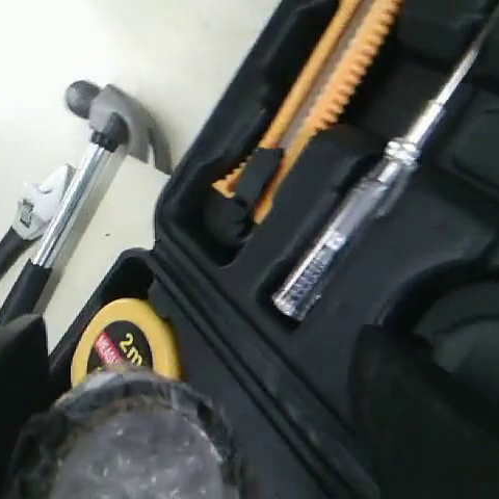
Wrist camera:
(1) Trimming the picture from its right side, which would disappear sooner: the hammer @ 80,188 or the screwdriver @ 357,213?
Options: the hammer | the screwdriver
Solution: the screwdriver
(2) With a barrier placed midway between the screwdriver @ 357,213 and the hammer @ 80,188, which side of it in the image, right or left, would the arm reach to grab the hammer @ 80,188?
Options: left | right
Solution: left
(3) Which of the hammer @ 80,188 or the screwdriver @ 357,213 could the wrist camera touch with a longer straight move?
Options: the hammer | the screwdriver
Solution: the hammer
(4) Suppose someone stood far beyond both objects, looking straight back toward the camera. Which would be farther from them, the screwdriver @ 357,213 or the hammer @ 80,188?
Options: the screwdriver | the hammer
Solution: the screwdriver
